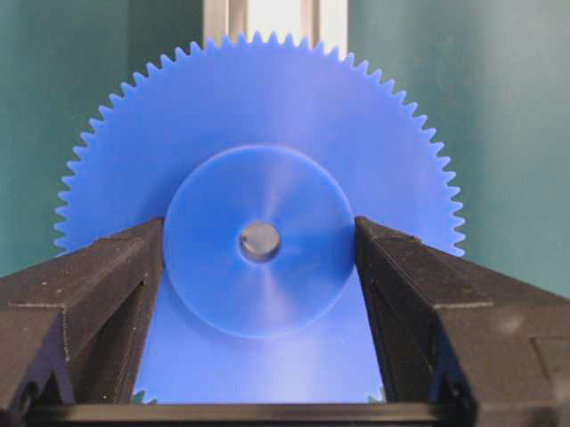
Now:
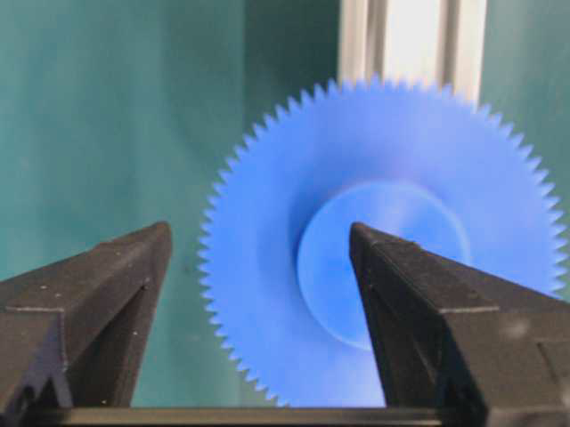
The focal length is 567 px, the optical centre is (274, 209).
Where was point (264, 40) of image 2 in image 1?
out of view
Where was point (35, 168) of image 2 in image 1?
out of view
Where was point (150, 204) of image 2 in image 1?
out of view
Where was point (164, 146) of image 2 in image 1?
out of view
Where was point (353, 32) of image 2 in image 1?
out of view
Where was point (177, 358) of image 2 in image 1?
out of view
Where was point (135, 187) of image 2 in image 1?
out of view
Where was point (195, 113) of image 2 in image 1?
out of view
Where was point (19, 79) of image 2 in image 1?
out of view
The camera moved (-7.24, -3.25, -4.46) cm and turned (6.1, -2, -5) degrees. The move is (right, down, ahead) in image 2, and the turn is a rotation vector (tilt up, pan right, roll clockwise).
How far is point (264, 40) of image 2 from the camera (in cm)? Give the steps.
Match in image 1: out of view, so can't triangulate
Depth by eye: about 27.6 cm
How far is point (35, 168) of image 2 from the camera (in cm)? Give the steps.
Match in image 1: out of view, so can't triangulate
Depth by eye: about 29.2 cm
